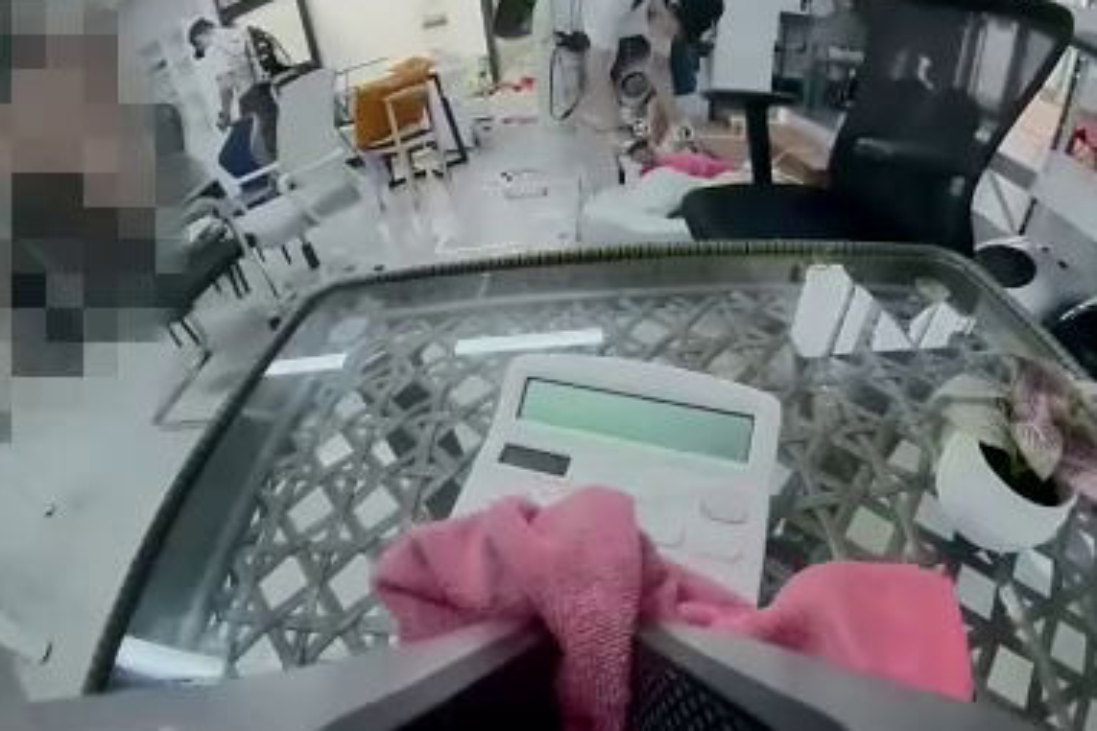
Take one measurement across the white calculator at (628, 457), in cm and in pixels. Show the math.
Physical size ≈ 11.7 cm
Endpoints: (493, 418), (769, 499)
Apparent size = sqrt((769 - 493)^2 + (499 - 418)^2) = 288 px
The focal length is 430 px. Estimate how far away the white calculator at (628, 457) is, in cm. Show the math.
Distance from the camera = focal length * physical size / apparent size = 430 * 11.7 / 288 = 17.5 cm
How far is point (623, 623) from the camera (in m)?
0.092
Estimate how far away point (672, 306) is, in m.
0.309
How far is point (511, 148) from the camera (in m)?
3.105
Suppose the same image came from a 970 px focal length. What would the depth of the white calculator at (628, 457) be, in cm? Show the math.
Distance from the camera = focal length * physical size / apparent size = 970 * 11.7 / 288 = 39.4 cm
